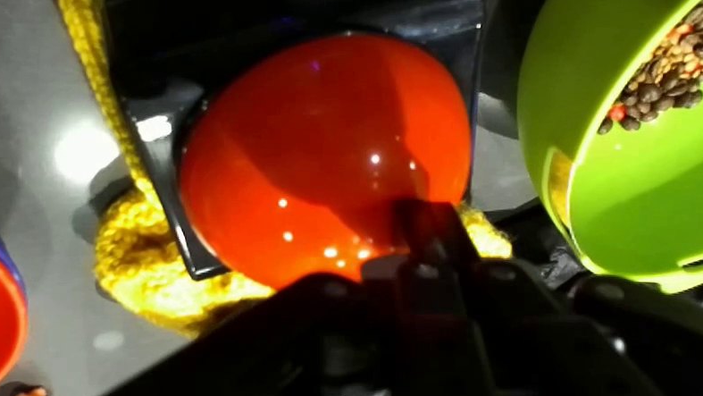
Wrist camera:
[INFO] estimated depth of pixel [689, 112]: 35 centimetres
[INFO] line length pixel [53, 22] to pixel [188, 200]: 9 centimetres
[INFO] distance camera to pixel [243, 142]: 17 centimetres
